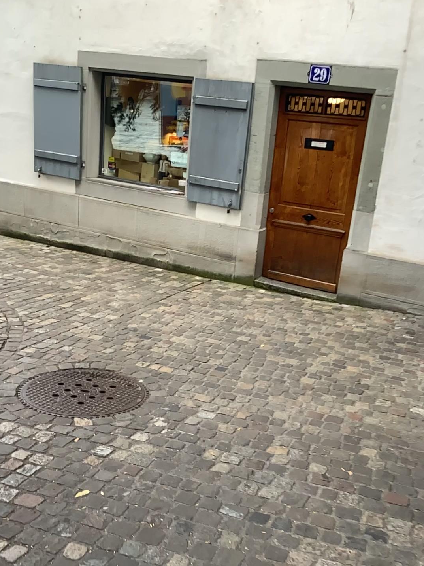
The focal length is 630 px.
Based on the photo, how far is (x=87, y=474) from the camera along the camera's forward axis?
2.71 metres

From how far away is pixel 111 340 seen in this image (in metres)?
4.53

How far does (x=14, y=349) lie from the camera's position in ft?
13.7

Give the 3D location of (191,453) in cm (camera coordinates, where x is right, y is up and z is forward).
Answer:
(-10, -82, 299)

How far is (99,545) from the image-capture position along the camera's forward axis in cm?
222

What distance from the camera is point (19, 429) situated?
10.1ft

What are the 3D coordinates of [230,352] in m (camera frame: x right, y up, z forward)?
(0.13, -0.50, 4.49)

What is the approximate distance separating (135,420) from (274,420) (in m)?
0.76

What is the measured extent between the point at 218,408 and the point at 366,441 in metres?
0.83

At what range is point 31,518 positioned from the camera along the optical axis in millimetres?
2342

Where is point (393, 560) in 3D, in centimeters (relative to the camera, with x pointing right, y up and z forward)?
(66, -101, 225)

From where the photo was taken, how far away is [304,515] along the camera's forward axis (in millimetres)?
2510

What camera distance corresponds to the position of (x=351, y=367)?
4391 millimetres

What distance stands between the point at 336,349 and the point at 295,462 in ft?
6.25

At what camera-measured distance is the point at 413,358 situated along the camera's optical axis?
4737mm
